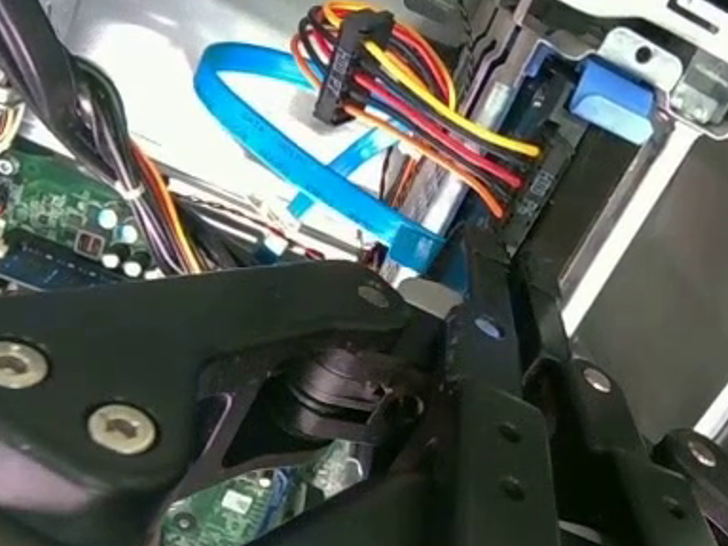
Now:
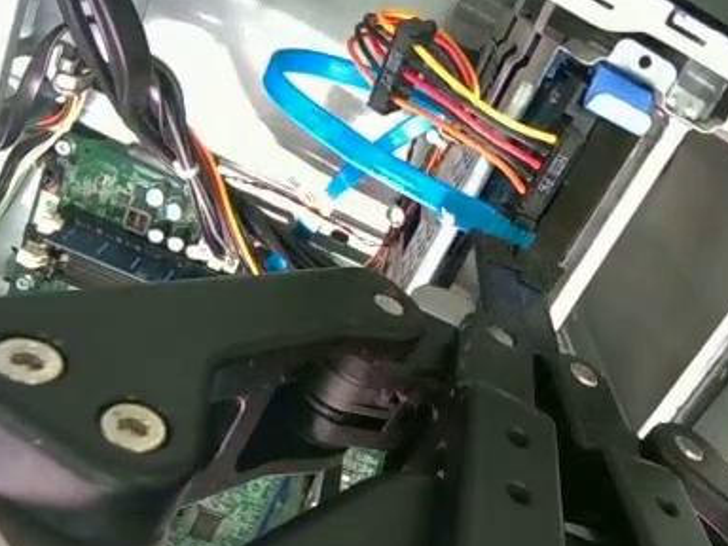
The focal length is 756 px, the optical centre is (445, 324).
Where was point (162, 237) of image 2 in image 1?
[117, 262]
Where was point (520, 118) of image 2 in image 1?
[496, 128]
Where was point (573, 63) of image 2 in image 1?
[558, 59]
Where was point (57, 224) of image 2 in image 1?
[1, 251]
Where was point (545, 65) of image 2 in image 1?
[523, 62]
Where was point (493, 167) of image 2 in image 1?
[466, 188]
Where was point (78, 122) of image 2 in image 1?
[19, 137]
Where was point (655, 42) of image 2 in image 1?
[655, 30]
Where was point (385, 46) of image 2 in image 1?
[332, 44]
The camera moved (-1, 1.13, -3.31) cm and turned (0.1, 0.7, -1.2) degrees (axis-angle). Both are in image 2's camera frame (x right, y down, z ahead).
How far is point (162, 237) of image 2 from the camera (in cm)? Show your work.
In image 1: (117, 262)
Lens distortion: small
Without the rotation = (117, 262) rotated by (-0.1, -0.7, 1.2) degrees = (107, 256)
Disparity in x = 107 − 162 = -55 px
Pixels from centre = 107 − 445 = -338 px
Depth = (focal length × move right − pixels from centre × move ahead) / disparity = (756 × (-1) − (-338) × (-3.31)) / (-55) = (-756 − 1118.78) / (-55) = -1874.78 / (-55) = 34.1 cm
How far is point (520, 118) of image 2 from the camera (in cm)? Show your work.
In image 1: (496, 128)
Lens distortion: small
Without the rotation = (496, 128) rotated by (-0.1, -0.7, 1.2) degrees = (491, 131)
Disparity in x = 491 − 520 = -29 px
Pixels from centre = 491 − 445 = 46 px
Depth = (focal length × move right − pixels from centre × move ahead) / disparity = (756 × (-1) − 46 × (-3.31)) / (-29) = (-756 − (-152.26)) / (-29) = -603.74 / (-29) = 20.8 cm
